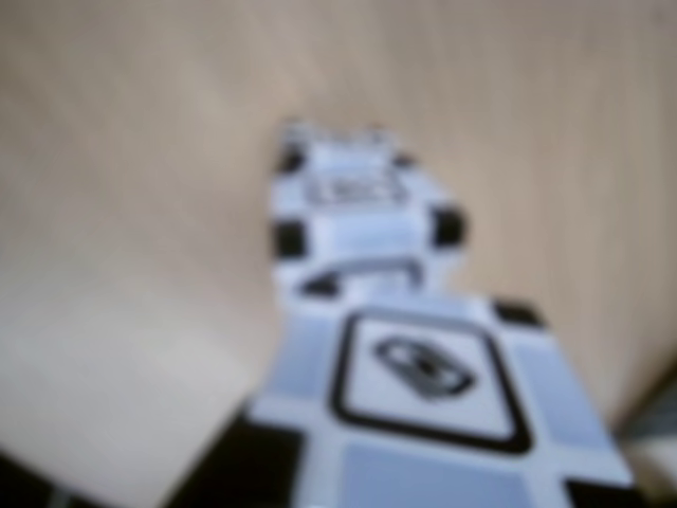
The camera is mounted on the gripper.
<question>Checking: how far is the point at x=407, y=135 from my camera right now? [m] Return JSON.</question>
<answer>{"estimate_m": 0.150}</answer>
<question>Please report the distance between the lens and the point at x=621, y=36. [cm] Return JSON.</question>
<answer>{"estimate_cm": 12.5}</answer>
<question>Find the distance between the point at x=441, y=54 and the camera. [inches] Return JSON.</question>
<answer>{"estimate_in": 5.3}</answer>
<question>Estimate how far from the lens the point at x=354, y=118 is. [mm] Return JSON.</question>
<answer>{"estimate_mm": 147}</answer>
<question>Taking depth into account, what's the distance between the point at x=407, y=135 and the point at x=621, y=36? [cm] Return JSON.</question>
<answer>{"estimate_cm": 11.4}</answer>
